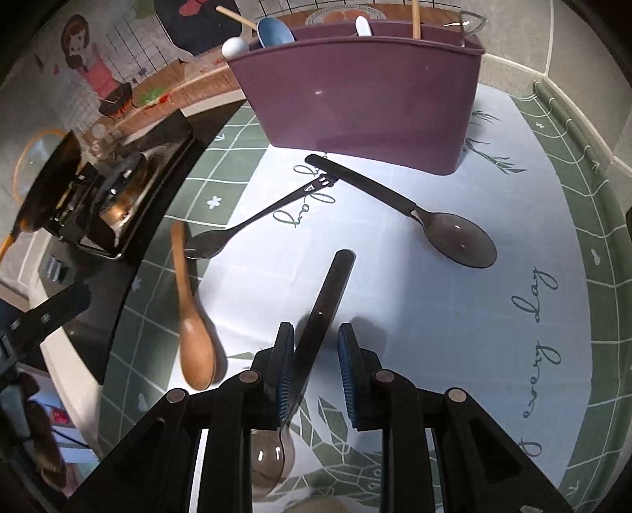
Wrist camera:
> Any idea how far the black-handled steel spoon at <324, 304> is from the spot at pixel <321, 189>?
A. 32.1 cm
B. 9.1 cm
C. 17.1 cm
B
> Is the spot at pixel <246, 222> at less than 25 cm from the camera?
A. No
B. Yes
B
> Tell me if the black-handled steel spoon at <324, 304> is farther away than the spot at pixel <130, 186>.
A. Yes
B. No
B
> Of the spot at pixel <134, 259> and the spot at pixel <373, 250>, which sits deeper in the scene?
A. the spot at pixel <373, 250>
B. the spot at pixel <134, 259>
B
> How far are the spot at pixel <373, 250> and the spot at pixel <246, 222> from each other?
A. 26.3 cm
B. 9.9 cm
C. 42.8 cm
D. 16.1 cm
B
